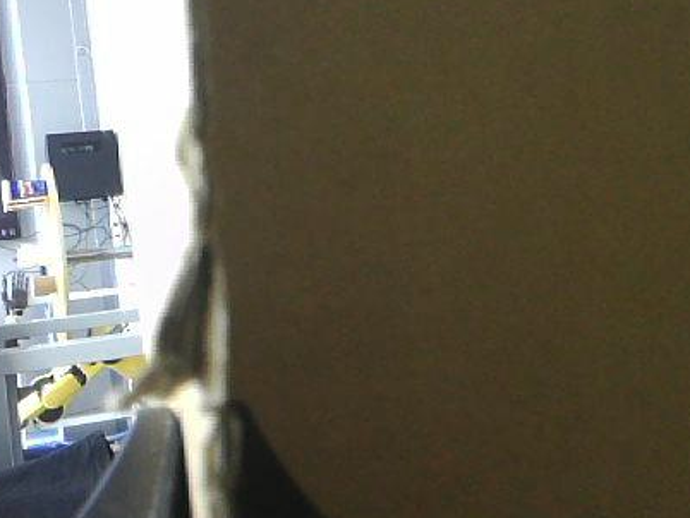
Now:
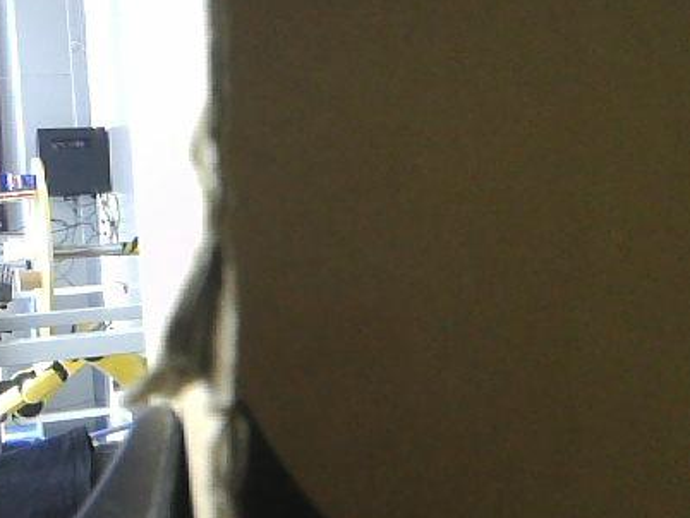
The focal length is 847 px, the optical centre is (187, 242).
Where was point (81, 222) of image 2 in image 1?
[94, 225]
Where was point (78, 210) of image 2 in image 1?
[90, 213]
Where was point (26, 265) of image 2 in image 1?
[41, 270]
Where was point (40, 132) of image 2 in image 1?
[49, 138]
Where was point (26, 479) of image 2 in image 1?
[48, 487]
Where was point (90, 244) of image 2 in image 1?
[103, 247]
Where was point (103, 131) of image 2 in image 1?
[112, 133]
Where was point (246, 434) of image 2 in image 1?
on the gripper
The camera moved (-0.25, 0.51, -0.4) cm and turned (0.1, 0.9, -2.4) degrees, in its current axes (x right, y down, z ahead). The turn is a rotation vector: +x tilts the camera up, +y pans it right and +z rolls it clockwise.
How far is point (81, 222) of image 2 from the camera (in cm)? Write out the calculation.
In image 1: (94, 225)
Lens distortion: small
Without the rotation = (94, 225) rotated by (-0.1, -0.9, 2.4) degrees = (81, 222)
Parallax in x = 81 - 81 = 0 px, too small to triangulate
Depth by eye ~ 455.8 cm
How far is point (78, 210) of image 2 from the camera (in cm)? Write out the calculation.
In image 1: (90, 213)
Lens distortion: small
Without the rotation = (90, 213) rotated by (-0.1, -0.9, 2.4) degrees = (78, 210)
Parallax in x = 78 - 78 = 0 px, too small to triangulate
Depth by eye ~ 455.7 cm
